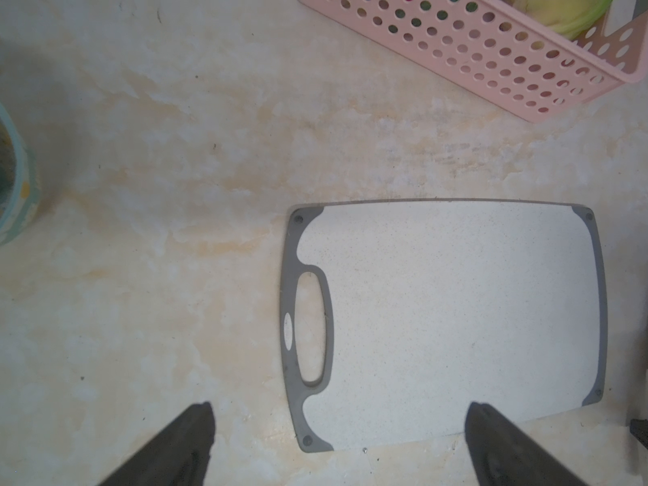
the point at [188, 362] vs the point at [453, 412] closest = The point at [188, 362].
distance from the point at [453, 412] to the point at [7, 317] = 0.37 m.
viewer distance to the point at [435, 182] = 0.26 m.
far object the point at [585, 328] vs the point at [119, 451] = The point at [585, 328].
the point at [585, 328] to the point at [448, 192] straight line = 0.21 m.
